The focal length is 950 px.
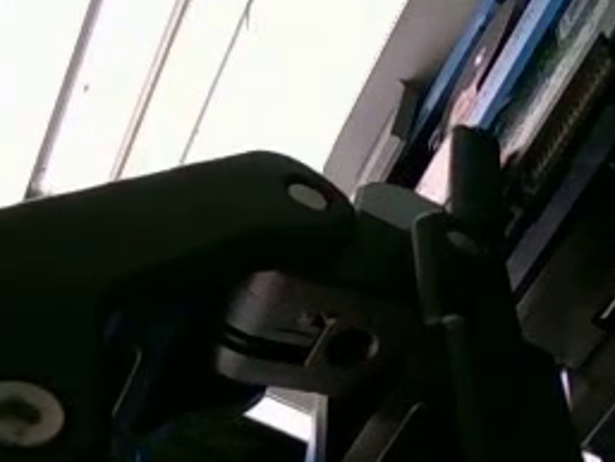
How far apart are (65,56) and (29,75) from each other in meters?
0.014

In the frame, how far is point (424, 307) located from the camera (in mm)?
102

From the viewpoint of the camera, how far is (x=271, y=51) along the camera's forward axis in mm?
285

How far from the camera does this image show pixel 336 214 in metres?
0.113

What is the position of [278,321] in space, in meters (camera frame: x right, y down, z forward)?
(-0.003, 0.010, 0.110)

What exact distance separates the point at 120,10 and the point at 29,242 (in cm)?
21.0

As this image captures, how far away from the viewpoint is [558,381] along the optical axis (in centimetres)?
9.4

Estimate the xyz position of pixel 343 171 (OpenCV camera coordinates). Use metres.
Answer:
(0.012, -0.018, 0.289)

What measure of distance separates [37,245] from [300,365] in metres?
0.036

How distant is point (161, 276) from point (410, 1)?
18.9 centimetres

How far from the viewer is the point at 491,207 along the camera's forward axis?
4.96 inches

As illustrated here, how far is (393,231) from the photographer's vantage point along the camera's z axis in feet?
0.401

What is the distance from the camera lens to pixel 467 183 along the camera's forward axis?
0.425 feet

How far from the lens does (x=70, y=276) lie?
88 mm

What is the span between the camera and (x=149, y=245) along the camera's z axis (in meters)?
0.095

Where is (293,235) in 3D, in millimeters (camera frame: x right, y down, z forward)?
(-1, 1, 106)

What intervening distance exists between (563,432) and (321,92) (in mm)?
211
